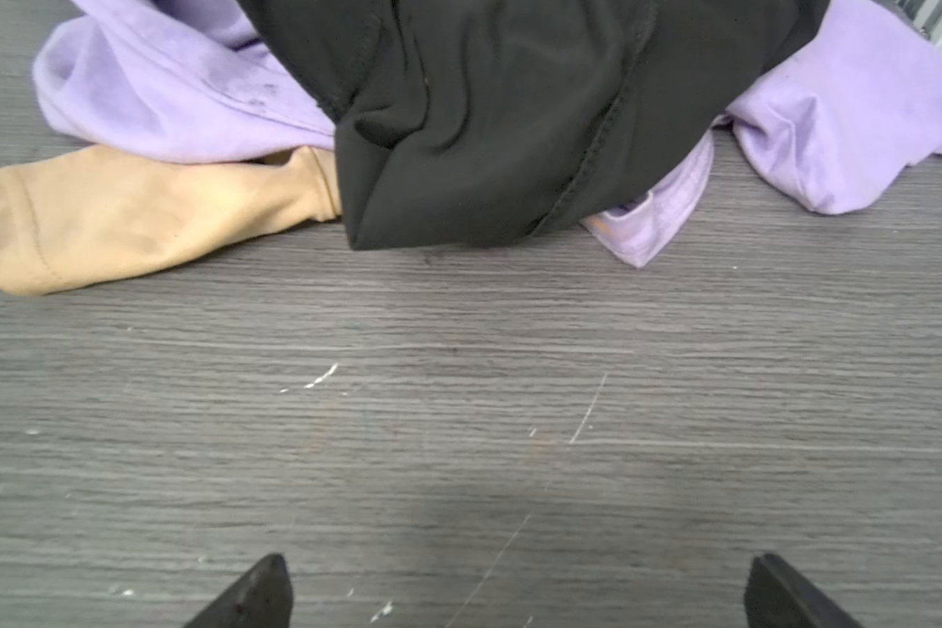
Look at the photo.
The sideways direction that takes the gripper toward the lilac cloth near <158, 77> is left.
Vertical direction in the photo, the tan cloth near <98, 214> to the black cloth near <523, 36>: up.
direction to move the black cloth near <523, 36> to reach the lilac cloth near <158, 77>, left or right: left
direction to move the tan cloth near <98, 214> to reach the black cloth near <523, 36>, left or right: right
In this shot, the vertical image direction of the lilac cloth near <158, 77> with respect to the tan cloth near <98, 214> is up.
